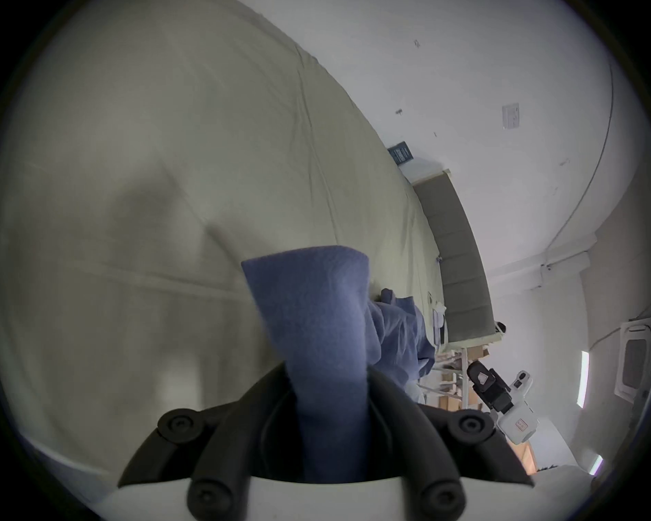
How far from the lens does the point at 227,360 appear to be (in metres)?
0.126

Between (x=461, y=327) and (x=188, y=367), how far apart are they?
1.187 meters

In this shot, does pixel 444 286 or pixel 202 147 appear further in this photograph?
pixel 444 286

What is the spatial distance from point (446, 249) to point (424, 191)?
0.507 m

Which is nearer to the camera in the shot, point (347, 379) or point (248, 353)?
point (347, 379)

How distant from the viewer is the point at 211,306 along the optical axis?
0.129 m

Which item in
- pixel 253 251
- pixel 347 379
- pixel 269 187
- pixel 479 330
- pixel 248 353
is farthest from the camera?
pixel 479 330

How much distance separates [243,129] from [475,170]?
1.717 metres

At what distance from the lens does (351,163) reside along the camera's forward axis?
44.8 cm

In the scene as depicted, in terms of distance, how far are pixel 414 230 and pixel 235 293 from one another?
86.6 centimetres

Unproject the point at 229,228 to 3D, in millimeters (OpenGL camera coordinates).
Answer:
(-85, 29, -158)

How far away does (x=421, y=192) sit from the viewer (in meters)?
1.329

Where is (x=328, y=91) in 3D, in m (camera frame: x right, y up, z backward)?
(0.010, 0.655, -0.571)

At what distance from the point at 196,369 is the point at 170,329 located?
34 mm

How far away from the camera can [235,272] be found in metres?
0.153

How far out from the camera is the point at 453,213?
3.645 ft

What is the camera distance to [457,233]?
1058 mm

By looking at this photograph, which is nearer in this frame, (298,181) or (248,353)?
(248,353)

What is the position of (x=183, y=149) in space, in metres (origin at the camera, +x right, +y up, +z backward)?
(-0.131, 0.102, -0.129)

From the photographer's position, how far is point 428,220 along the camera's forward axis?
3.999 feet

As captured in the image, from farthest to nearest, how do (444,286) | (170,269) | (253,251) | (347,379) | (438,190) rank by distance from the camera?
(438,190), (444,286), (253,251), (170,269), (347,379)

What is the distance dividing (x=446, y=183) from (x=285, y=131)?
4.598ft

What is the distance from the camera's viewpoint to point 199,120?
0.469 ft
